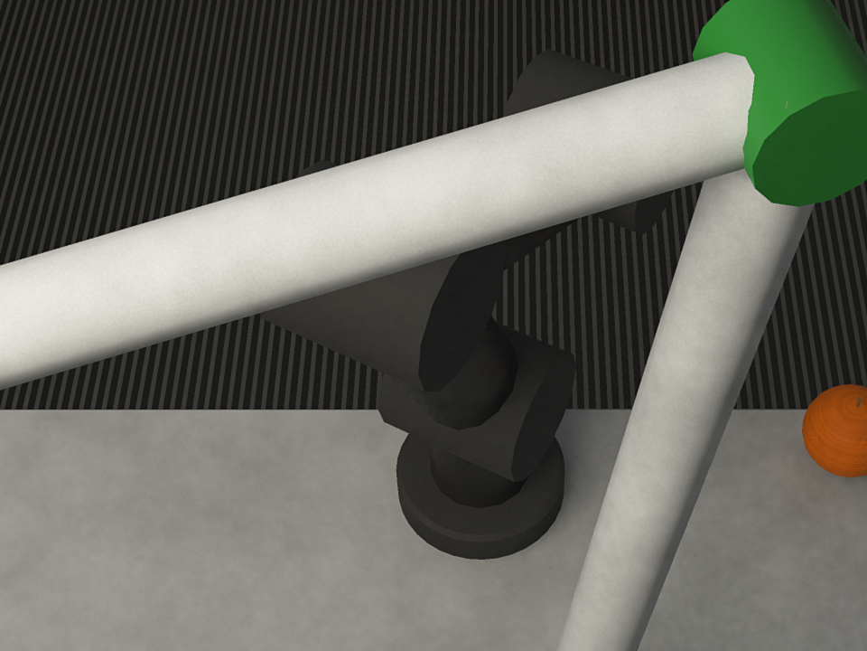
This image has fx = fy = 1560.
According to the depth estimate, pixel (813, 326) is 8 ft from the camera.
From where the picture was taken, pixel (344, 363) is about 8 ft away.
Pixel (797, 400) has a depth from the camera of 8 ft.
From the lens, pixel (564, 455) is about 4 ft away.
